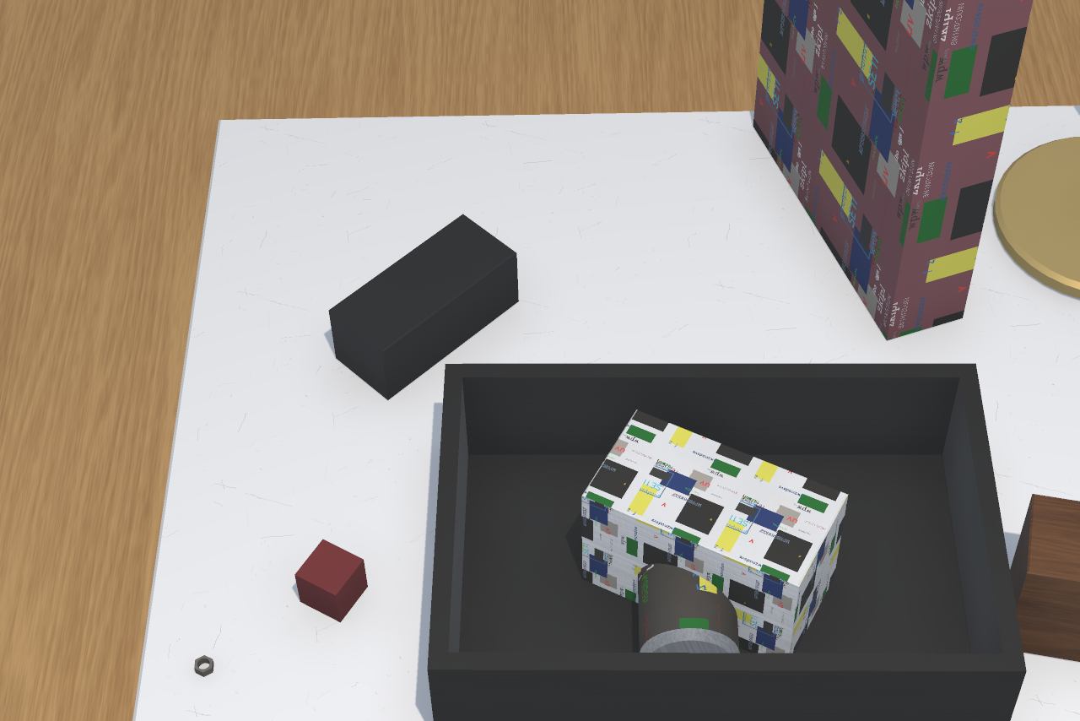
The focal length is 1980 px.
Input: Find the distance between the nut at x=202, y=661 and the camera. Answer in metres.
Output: about 1.087 m
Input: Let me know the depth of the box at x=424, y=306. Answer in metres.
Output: about 1.191 m
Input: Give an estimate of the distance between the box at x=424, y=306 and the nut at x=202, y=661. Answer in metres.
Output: about 0.252 m
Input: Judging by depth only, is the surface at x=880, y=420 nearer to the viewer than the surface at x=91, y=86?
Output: yes
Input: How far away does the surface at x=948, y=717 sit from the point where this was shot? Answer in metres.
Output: about 1.026 m
